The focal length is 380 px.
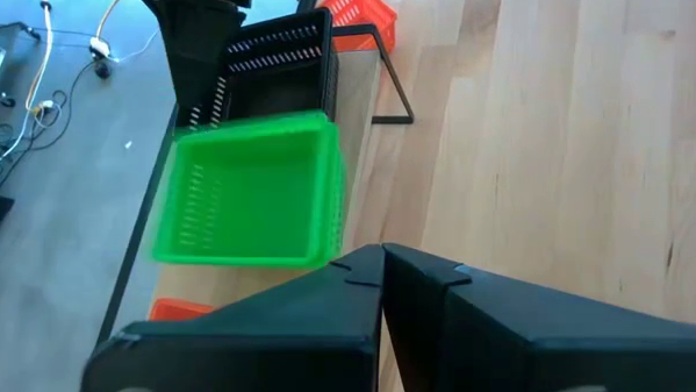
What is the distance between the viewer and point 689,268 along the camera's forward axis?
357 millimetres

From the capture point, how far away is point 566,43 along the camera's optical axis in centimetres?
46.7

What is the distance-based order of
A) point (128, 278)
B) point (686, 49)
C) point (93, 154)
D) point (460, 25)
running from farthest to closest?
1. point (93, 154)
2. point (128, 278)
3. point (460, 25)
4. point (686, 49)

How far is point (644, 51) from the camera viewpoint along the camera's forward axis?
431 mm

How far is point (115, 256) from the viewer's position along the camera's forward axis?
1717 mm

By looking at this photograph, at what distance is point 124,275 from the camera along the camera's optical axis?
1654 millimetres

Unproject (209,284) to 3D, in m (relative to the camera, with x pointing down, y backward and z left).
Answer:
(0.087, -0.368, 0.136)

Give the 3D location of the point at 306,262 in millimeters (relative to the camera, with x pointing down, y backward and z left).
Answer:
(47, -266, 30)

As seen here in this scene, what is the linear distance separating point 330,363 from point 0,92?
336.8 cm

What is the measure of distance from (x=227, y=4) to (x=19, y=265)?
2397mm

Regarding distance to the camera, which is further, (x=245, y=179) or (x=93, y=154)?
(x=93, y=154)

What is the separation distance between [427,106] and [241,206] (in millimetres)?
289

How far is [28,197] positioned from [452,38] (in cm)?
249.7

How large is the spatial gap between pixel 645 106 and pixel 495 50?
0.603ft

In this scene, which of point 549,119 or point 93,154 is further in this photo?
point 93,154

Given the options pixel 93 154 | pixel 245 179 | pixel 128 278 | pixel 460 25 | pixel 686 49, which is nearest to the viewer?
pixel 245 179

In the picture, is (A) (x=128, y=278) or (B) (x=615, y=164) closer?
(B) (x=615, y=164)

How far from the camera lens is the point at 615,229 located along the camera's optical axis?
0.388m

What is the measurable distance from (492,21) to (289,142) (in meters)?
0.372

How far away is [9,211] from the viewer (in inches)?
82.78

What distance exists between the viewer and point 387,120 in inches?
20.56

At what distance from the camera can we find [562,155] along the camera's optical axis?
0.428 m

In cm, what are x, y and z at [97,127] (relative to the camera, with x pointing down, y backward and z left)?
(-37.9, -205.6, 138.9)
